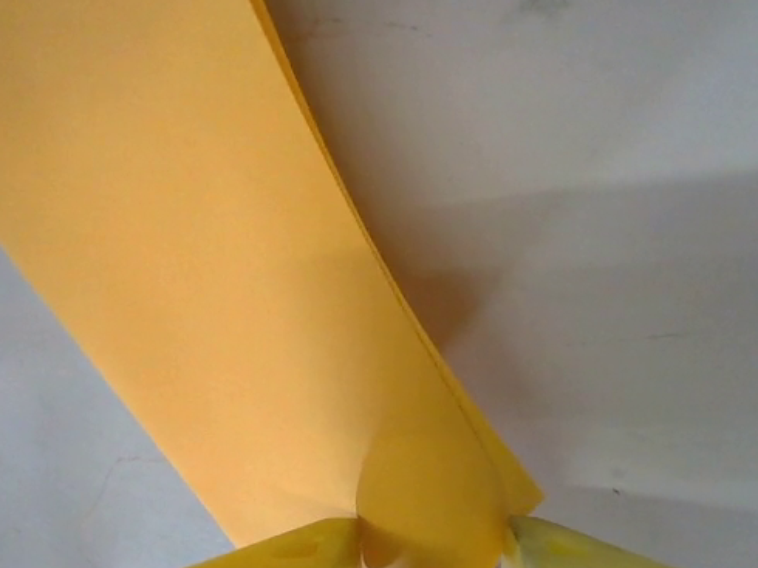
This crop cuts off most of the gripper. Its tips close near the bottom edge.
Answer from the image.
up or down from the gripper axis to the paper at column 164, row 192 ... Up
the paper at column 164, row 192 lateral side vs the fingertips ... Left
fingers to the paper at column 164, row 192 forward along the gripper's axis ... 34mm
